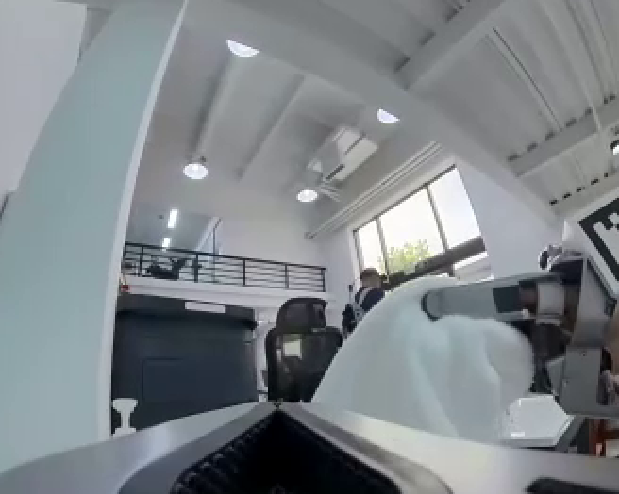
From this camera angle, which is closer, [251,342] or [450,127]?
[251,342]

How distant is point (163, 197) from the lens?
663.0 centimetres

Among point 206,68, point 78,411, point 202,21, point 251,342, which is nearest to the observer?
point 78,411

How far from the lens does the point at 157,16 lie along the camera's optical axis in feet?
2.499

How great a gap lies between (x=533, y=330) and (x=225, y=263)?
725.8 cm

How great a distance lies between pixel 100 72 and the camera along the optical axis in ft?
1.859

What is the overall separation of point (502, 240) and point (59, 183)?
5920 millimetres

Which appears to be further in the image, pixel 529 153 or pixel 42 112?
pixel 529 153

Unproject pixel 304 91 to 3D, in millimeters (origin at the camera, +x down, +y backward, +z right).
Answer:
(-3235, -5539, -57)

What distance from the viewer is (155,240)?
6554 millimetres

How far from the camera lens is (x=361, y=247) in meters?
7.778

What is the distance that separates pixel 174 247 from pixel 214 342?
6.669 metres

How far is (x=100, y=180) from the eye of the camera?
487 millimetres

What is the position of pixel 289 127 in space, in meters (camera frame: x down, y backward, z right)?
(-2.835, -6.459, -0.436)

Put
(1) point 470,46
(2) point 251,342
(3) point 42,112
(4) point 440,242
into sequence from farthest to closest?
1. (4) point 440,242
2. (3) point 42,112
3. (1) point 470,46
4. (2) point 251,342

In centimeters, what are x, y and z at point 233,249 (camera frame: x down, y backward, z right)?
(6.6, -728.5, -200.1)

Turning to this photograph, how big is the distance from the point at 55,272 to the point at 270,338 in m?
0.967

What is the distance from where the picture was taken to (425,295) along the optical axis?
8.91 inches

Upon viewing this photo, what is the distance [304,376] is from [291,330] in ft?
0.779

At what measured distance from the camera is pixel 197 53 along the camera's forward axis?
4.717 metres

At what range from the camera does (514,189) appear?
9.862 feet

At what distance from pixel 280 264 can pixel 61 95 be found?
7.397 m

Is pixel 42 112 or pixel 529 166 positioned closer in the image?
pixel 42 112
